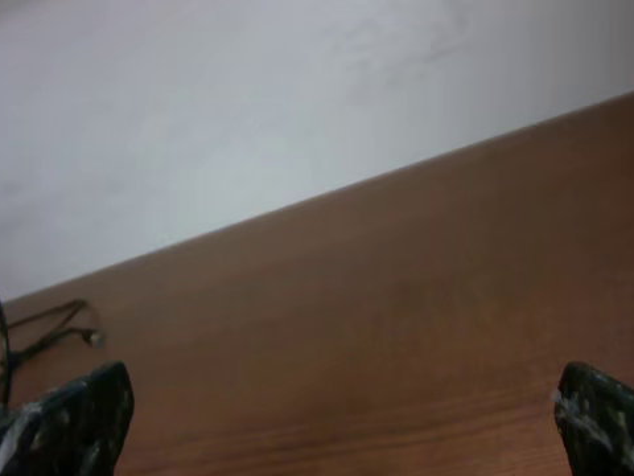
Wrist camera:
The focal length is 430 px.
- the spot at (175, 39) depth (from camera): 55 centimetres.
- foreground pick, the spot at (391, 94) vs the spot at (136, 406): The spot at (136, 406).
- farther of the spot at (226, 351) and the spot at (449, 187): The spot at (449, 187).
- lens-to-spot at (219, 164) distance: 63 centimetres.
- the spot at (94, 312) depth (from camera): 61 centimetres.
